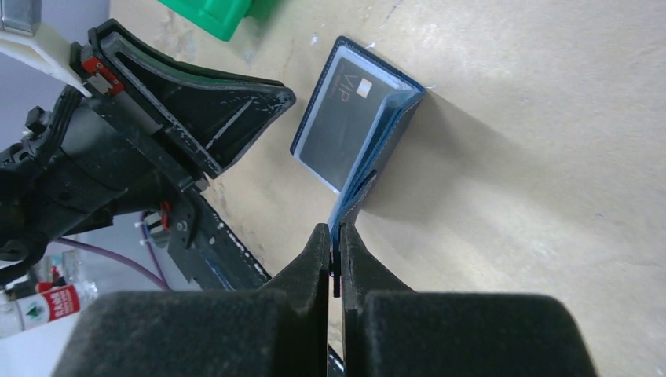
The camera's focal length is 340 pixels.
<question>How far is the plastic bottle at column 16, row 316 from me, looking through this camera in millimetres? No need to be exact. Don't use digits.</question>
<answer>Six hundred forty-five millimetres.</answer>
